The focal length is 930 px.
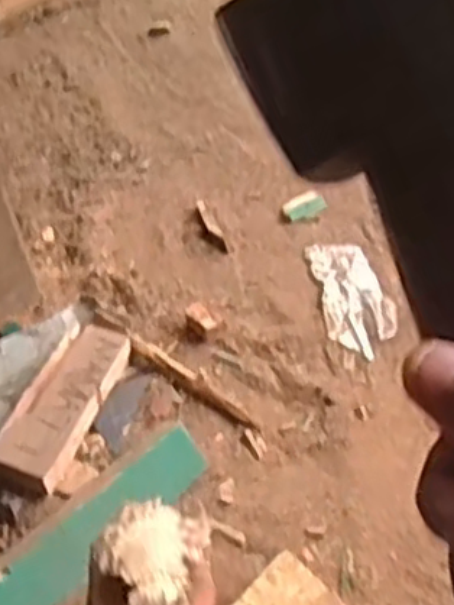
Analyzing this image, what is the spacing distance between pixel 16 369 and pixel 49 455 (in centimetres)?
11.7

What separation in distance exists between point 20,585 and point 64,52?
66.1 centimetres

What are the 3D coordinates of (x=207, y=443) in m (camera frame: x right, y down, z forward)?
(-0.017, 0.123, 0.809)

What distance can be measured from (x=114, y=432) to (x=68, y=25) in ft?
1.864

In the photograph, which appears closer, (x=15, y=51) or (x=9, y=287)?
(x=9, y=287)

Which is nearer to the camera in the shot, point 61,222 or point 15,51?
point 61,222

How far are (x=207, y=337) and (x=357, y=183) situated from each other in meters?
0.241

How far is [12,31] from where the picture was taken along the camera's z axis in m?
1.131

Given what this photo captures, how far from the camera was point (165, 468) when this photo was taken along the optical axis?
0.770 meters

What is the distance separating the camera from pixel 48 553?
0.733m

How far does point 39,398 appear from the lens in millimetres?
805

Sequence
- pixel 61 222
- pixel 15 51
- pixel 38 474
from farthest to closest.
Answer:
pixel 15 51
pixel 61 222
pixel 38 474

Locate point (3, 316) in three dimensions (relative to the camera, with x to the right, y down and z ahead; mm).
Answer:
(-209, 13, 859)

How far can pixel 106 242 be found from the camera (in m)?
0.940

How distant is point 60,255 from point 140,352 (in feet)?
0.481

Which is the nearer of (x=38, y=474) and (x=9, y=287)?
(x=38, y=474)

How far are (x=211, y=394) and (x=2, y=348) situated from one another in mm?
204

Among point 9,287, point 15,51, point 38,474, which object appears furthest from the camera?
point 15,51

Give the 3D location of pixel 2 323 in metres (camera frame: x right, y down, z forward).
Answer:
(-0.211, 0.020, 0.862)

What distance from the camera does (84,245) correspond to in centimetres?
93.6

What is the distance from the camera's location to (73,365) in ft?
2.706

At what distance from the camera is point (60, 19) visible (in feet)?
3.761

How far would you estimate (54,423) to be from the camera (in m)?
0.790
